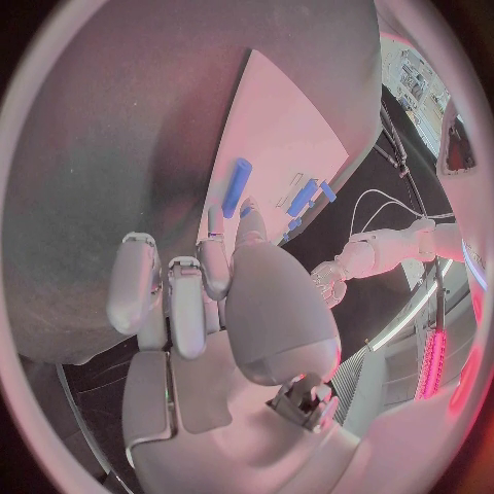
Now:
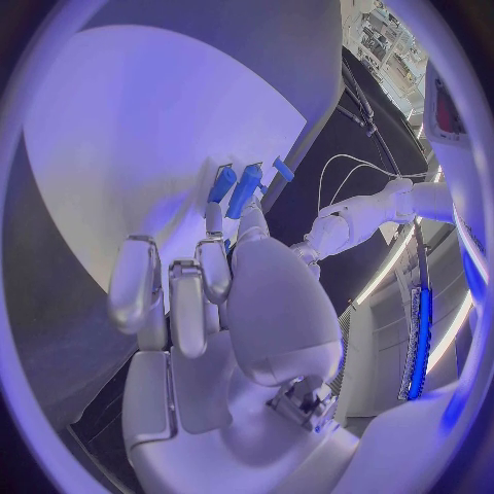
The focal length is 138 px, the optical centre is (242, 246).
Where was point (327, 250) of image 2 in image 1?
[354, 271]
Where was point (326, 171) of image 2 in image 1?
[360, 203]
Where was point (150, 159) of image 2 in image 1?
[271, 148]
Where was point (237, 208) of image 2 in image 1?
[297, 205]
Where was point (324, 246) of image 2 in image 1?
[352, 267]
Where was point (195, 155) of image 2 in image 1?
[287, 158]
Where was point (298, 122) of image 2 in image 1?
[341, 154]
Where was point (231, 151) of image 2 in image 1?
[301, 164]
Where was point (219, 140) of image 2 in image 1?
[299, 154]
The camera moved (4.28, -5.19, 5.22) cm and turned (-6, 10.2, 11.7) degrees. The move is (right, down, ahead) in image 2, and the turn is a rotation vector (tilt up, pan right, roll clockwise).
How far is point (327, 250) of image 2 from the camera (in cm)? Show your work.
Same point in image 1: (354, 271)
Lens distortion: too large to triangulate
Depth by eye ≈ 32.7 cm
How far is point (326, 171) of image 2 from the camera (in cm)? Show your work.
Same point in image 1: (360, 203)
Lens distortion: too large to triangulate
Depth by eye ≈ 60.7 cm
